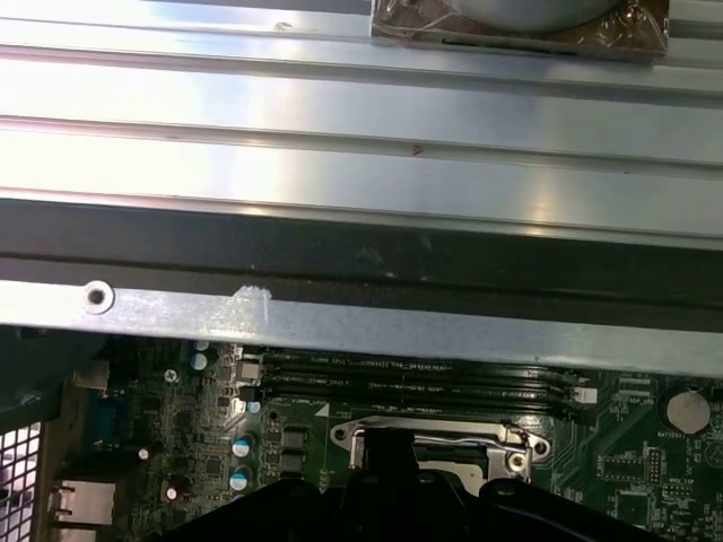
Q1. The point at <552, 465> further away than the point at <582, 273>?
(1) No (2) Yes
A1. 2

Q2. The point at <400, 351> further away than the point at <253, 62>?
(1) Yes (2) No
A2. 2

Q3. The point at <80, 314> further away than the point at <228, 357>?
(1) Yes (2) No
A3. 2

Q4. Guess how far the point at <577, 438> is from the lens.
(1) 0.100 meters (2) 0.047 meters (3) 0.210 meters
A4. 3

